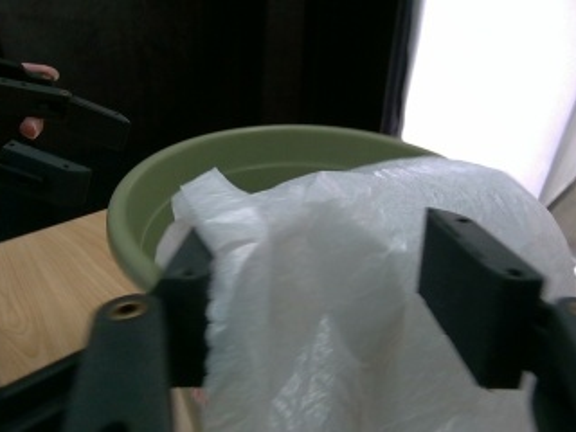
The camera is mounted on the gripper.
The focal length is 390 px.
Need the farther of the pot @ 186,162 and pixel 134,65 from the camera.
Pixel 134,65.
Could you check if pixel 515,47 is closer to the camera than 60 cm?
No.
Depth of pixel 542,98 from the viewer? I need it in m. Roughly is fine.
1.48 m.
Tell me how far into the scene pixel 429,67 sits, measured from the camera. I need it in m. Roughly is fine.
1.71 m.
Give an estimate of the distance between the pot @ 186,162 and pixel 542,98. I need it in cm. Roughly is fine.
166 cm.
